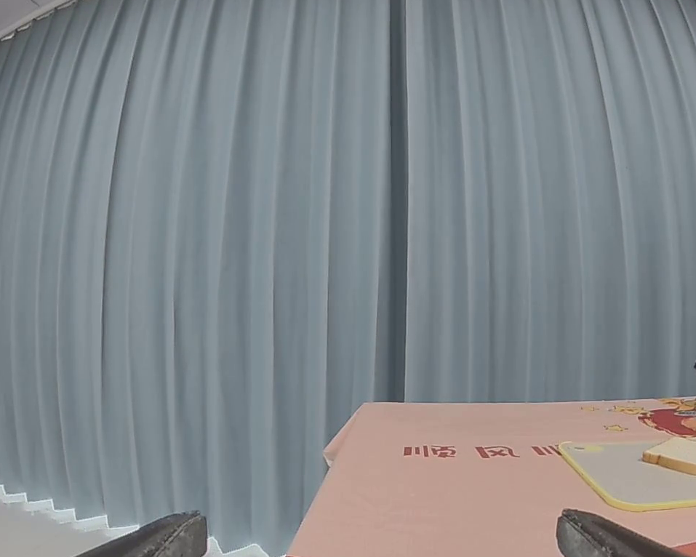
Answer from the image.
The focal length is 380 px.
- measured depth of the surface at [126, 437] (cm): 135.9
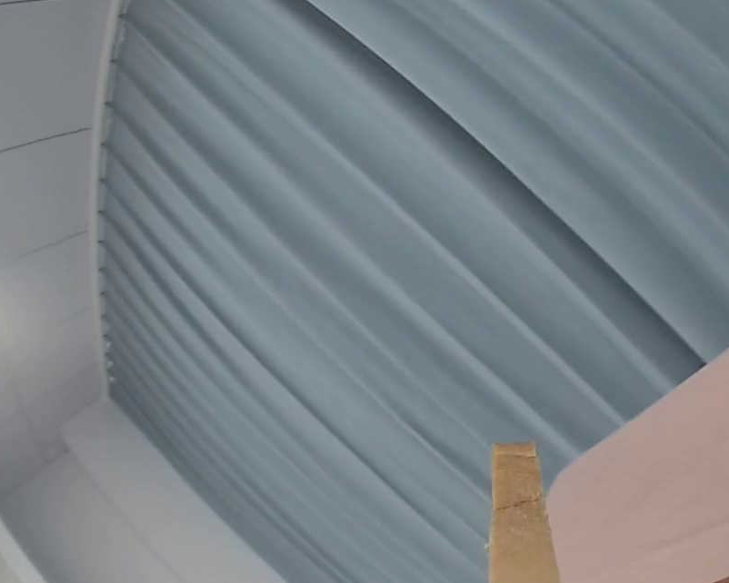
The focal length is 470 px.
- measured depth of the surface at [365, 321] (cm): 146.6
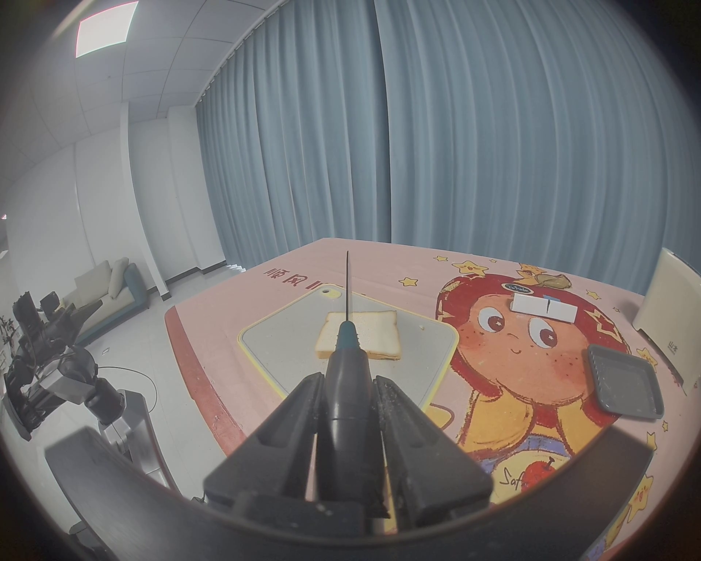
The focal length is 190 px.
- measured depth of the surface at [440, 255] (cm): 47.5
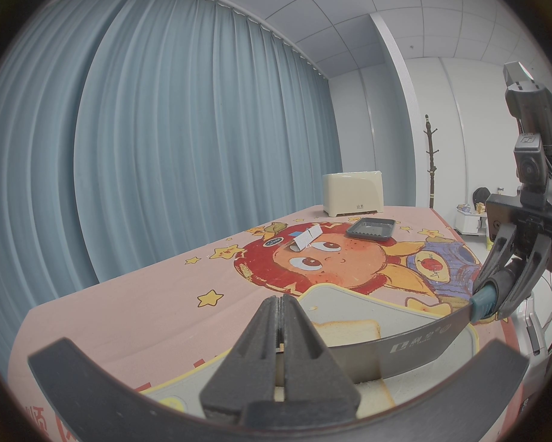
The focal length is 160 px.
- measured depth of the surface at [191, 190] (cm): 82.7
